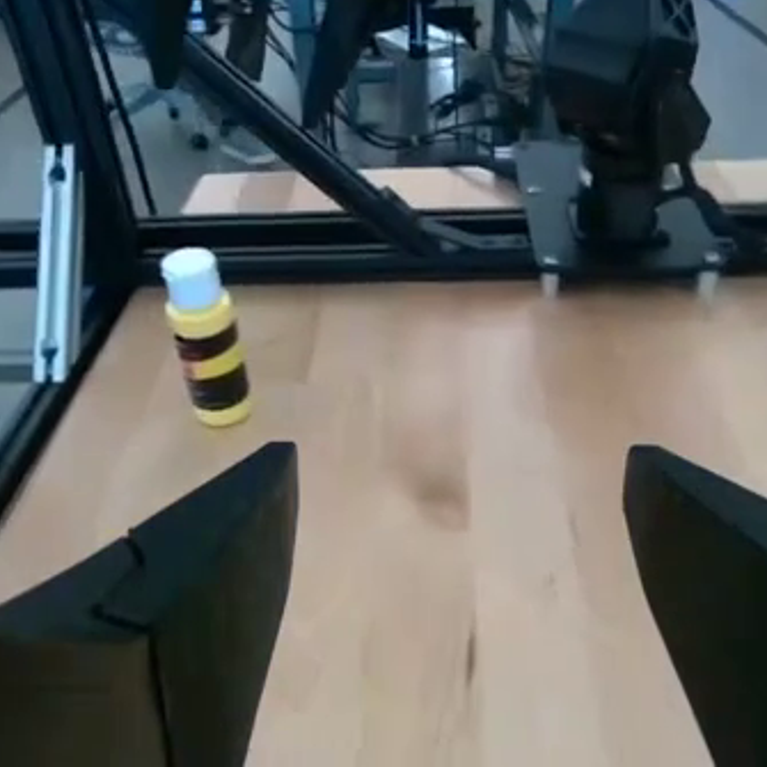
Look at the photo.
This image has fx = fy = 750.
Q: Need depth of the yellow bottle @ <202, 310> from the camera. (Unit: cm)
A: About 37.8 centimeters from the camera.
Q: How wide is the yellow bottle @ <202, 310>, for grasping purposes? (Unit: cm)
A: Best guess: 3.2 centimeters.
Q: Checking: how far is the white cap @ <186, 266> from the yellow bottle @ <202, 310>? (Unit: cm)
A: Close to 2.3 centimeters.
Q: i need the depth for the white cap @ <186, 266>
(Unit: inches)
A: It's 14.6 inches away.
